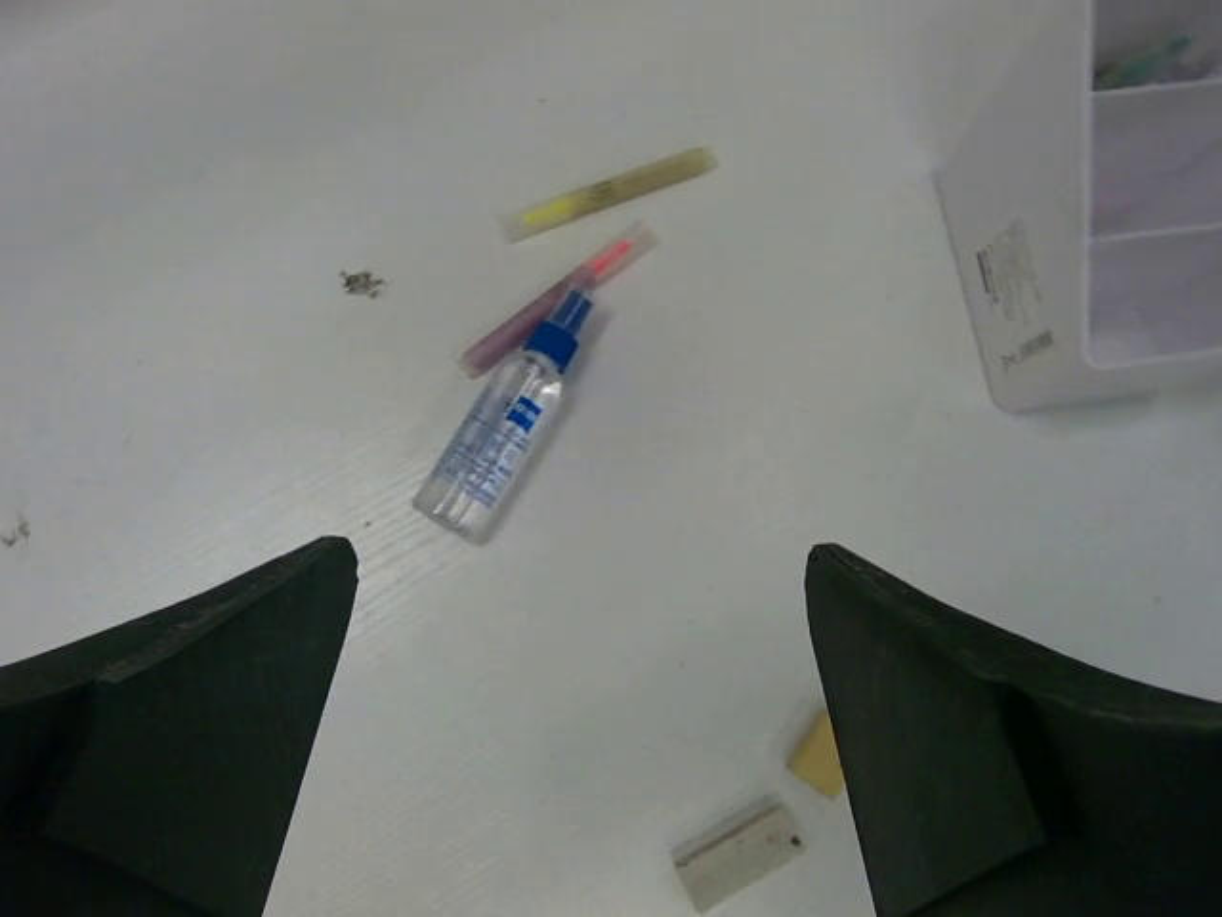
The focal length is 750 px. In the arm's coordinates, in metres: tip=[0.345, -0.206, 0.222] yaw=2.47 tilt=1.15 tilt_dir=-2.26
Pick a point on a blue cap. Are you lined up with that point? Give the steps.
Blue cap: pixel (554, 339)
Where the gripper would land if lowered vertically: (567, 622)
Offset right in the picture ≈ -0.008 m
Offset up in the picture ≈ 0.128 m
Picture right, in the arm's axes = (cos(yaw), sin(yaw)) = (cos(2.47), sin(2.47)) = (-0.783, 0.622)
Picture up, in the arm's axes = (-sin(yaw), cos(yaw)) = (-0.622, -0.783)
Move = offset right × picture right + offset up × picture up = -0.008 × (-0.783, 0.622) + 0.128 × (-0.622, -0.783) = (-0.073, -0.105) m
Goal = tip + move = (0.345, -0.206) + (-0.073, -0.105) = (0.272, -0.311) m
Distance to move = √((-0.073)² + (-0.105)²) = 0.128 m
Lined up (within 0.02 m)? 0.128 ≥ 0.02, so no
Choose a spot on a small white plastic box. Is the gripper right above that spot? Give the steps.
Small white plastic box: pixel (1079, 191)
Where the gripper would land if lowered vertically: (567, 622)
Offset right in the picture ≈ 0.199 m
Offset up in the picture ≈ 0.163 m
Picture right, in the arm's axes = (cos(yaw), sin(yaw)) = (cos(2.47), sin(2.47)) = (-0.783, 0.622)
Picture up, in the arm's axes = (-sin(yaw), cos(yaw)) = (-0.622, -0.783)
Move = offset right × picture right + offset up × picture up = 0.199 × (-0.783, 0.622) + 0.163 × (-0.622, -0.783) = (-0.257, -0.004) m
Goal = tip + move = (0.345, -0.206) + (-0.257, -0.004) = (0.088, -0.210) m
Distance to move = √((-0.257)² + (-0.004)²) = 0.257 m
Lined up (within 0.02 m)? 0.257 ≥ 0.02, so no
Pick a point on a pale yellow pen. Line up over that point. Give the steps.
Pale yellow pen: pixel (690, 163)
Where the gripper would land if lowered vertically: (567, 622)
Offset right in the picture ≈ 0.059 m
Offset up in the picture ≈ 0.236 m
Picture right, in the arm's axes = (cos(yaw), sin(yaw)) = (cos(2.47), sin(2.47)) = (-0.783, 0.622)
Picture up, in the arm's axes = (-sin(yaw), cos(yaw)) = (-0.622, -0.783)
Move = offset right × picture right + offset up × picture up = 0.059 × (-0.783, 0.622) + 0.236 × (-0.622, -0.783) = (-0.193, -0.148) m
Goal = tip + move = (0.345, -0.206) + (-0.193, -0.148) = (0.152, -0.354) m
Distance to move = √((-0.193)² + (-0.148)²) = 0.243 m
Lined up already (within 0.02 m)? 0.243 ≥ 0.02, so no
